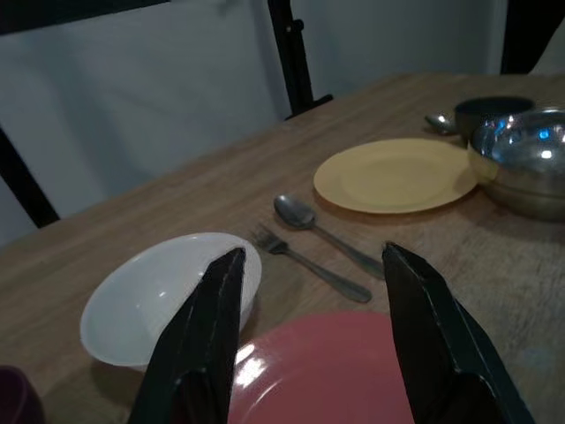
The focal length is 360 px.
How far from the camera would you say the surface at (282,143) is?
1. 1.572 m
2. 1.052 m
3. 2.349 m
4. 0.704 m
4
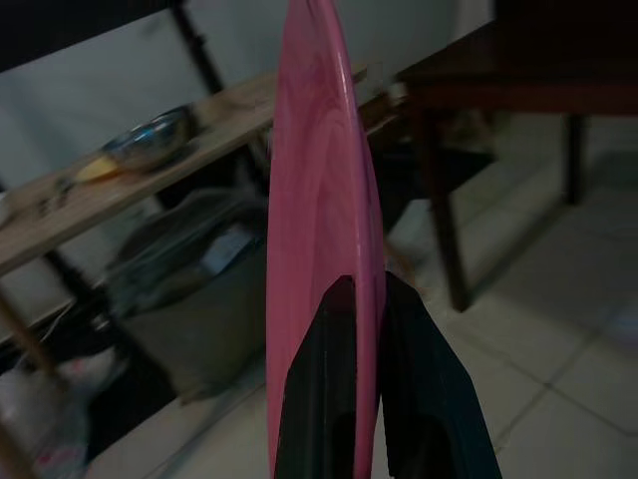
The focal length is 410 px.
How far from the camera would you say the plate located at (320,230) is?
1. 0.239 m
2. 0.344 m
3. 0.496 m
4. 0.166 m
4
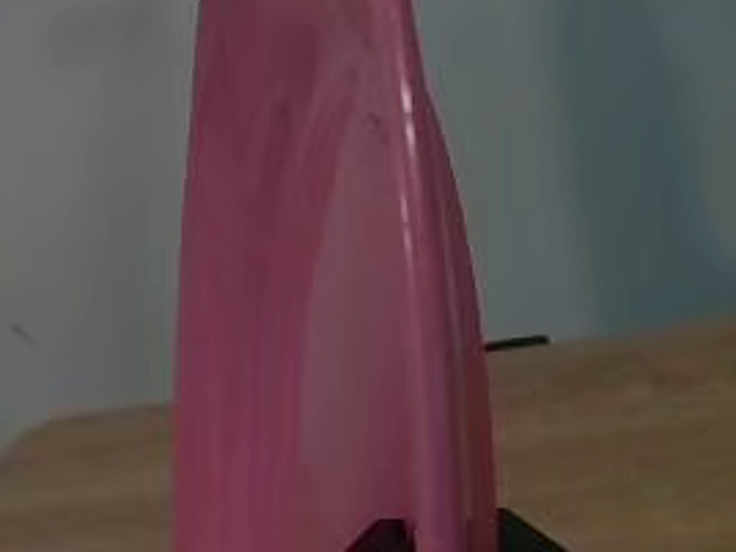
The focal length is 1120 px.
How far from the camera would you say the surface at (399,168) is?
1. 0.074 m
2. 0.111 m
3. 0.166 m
1
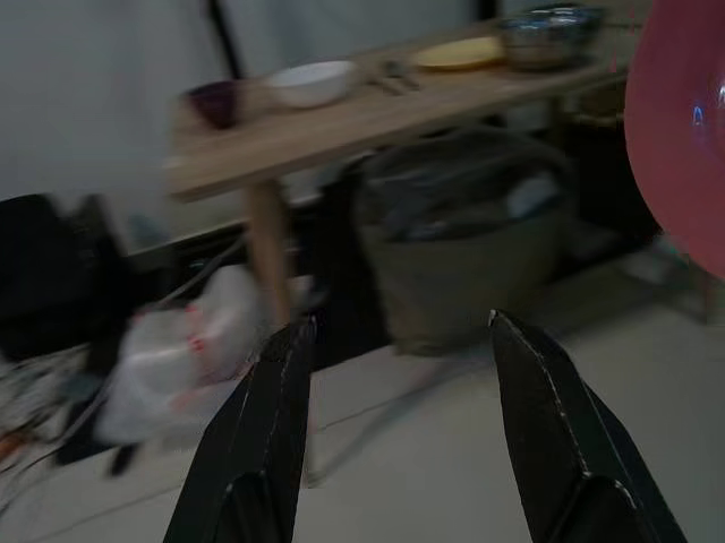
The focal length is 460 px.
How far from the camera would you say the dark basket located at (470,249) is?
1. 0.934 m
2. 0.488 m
1
